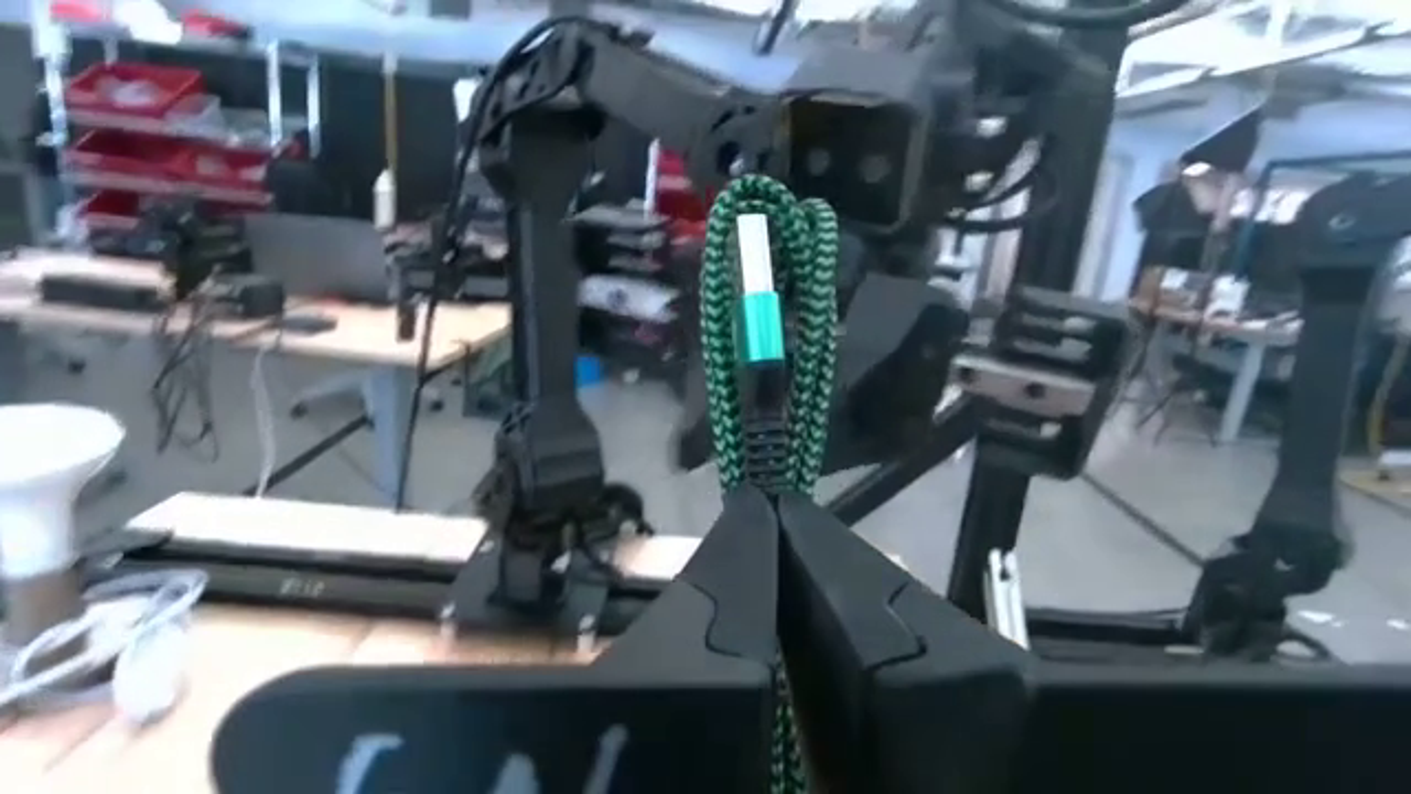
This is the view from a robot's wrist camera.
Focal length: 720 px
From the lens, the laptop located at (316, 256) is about 204.9 cm away.
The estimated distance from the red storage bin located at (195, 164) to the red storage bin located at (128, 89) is 50.3 cm.
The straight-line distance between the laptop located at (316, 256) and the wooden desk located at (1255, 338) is 464.5 cm.
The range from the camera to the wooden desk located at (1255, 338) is 399.4 cm.
